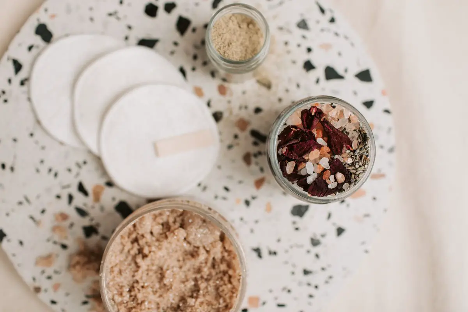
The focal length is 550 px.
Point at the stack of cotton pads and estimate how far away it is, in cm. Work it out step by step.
Location: (124, 113)
Edge pixels: (40, 54), (209, 171)
Size in pixels = √((209 − 40)² + (171 − 54)²) = 206 px
Physical size ≈ 13.5 cm
Distance from the camera = focal length × physical size / size in pixels = 550 × 13.5 / 206 = 36.0 cm
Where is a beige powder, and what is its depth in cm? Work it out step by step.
Location: (236, 37)
Edge pixels: (212, 28), (262, 46)
Size in pixels = √((262 − 212)² + (46 − 28)²) = 53 px
Physical size ≈ 3.3 cm
Distance from the camera = focal length × physical size / size in pixels = 550 × 3.3 / 53 = 34.2 cm
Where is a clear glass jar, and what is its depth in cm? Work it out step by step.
Location: (274, 151)
Edge pixels: (275, 121), (362, 184)
Size in pixels = √((362 − 275)² + (184 − 121)²) = 107 px
Physical size ≈ 6.4 cm
Distance from the camera = focal length × physical size / size in pixels = 550 × 6.4 / 107 = 32.9 cm
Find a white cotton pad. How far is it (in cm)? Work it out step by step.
Location: (153, 128)
Edge pixels: (100, 151), (217, 131)
Size in pixels = √((217 − 100)² + (151 − 131)²) = 119 px
Physical size ≈ 7.7 cm
Distance from the camera = focal length × physical size / size in pixels = 550 × 7.7 / 119 = 35.6 cm
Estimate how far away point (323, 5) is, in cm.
37.5
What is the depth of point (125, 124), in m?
0.360
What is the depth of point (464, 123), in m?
0.396
